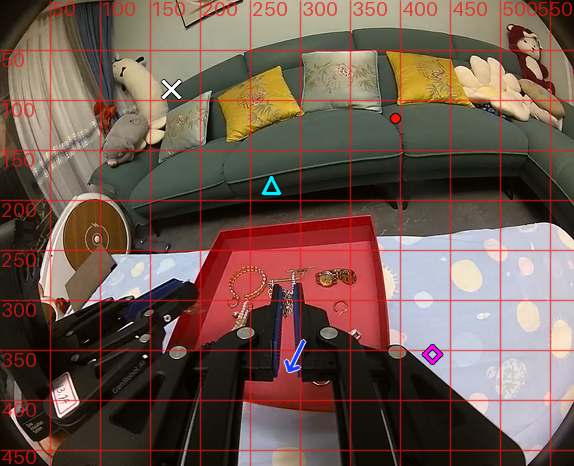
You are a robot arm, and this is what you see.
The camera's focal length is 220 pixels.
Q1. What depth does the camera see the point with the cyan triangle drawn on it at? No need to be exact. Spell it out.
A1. eighty-four centimetres

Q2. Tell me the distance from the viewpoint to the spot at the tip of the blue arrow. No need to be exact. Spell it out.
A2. twenty-one centimetres

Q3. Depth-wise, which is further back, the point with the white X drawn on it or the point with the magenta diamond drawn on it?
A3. the point with the white X drawn on it

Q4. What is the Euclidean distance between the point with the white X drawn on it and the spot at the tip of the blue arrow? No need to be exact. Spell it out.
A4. one hundred eighty-eight centimetres

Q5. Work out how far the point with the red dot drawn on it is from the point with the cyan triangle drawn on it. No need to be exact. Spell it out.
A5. fifty-nine centimetres

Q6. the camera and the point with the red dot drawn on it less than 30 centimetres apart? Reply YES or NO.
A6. NO

